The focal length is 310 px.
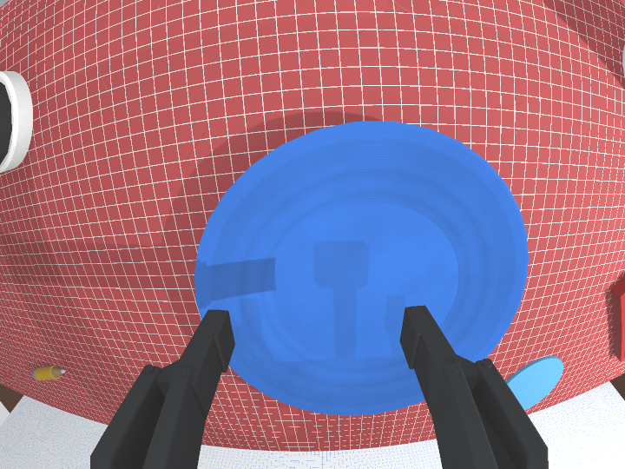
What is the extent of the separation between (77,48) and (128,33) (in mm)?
48

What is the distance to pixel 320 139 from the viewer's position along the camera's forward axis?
15.7cm

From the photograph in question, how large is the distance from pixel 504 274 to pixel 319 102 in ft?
0.560

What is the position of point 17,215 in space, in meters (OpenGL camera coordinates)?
(-0.279, 0.018, -0.199)

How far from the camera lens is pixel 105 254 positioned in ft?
0.689

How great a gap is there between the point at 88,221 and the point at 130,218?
44 mm

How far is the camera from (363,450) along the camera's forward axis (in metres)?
0.541

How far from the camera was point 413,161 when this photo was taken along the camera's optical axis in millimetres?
166

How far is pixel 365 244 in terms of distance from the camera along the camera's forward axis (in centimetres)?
19.7

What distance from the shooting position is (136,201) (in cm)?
19.3

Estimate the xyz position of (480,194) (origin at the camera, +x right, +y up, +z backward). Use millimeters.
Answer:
(103, 25, -170)

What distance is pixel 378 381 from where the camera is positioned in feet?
0.778

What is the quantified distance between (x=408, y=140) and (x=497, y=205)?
7.3cm

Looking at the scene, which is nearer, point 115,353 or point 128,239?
point 128,239

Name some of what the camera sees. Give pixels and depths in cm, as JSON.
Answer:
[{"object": "coaster", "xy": [536, 380], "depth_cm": 25.5}, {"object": "plate", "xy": [359, 260], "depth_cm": 20.2}, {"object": "marker", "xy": [47, 373], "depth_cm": 25.8}]

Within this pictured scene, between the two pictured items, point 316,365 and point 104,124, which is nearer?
point 104,124

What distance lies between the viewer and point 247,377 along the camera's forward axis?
0.731 ft
